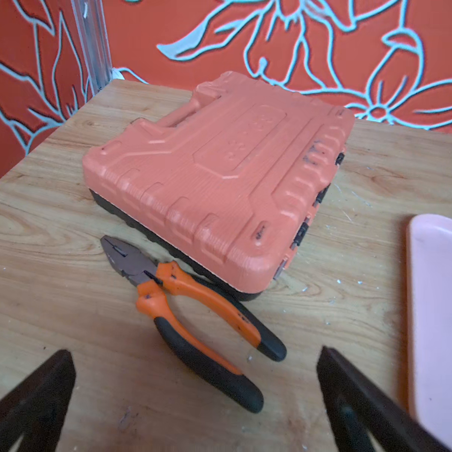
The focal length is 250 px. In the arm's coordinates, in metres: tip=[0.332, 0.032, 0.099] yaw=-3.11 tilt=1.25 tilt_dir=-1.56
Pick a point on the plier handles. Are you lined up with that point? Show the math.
Plier handles: pixel (195, 351)
Spot straight below the gripper: (187, 410)
Gap right in the picture ~ 0.005 m
Gap up in the picture ~ 0.026 m
Picture right, in the arm's axes = (cos(yaw), sin(yaw)) = (cos(-3.11), sin(-3.11)) = (-1.000, -0.032)
Picture up, in the arm's axes = (-sin(yaw), cos(yaw)) = (0.032, -1.000)
Move = gap right * picture right + gap up * picture up = 0.005 * (-1.000, -0.032) + 0.026 * (0.032, -1.000) = (-0.004, -0.026) m
Goal = tip + move = (0.332, 0.032) + (-0.004, -0.026) = (0.328, 0.006) m
Length of the move = sqrt((-0.004)**2 + (-0.026)**2) = 0.026 m
Lined up (within 0.02 m)? 0.026 >= 0.02, so no
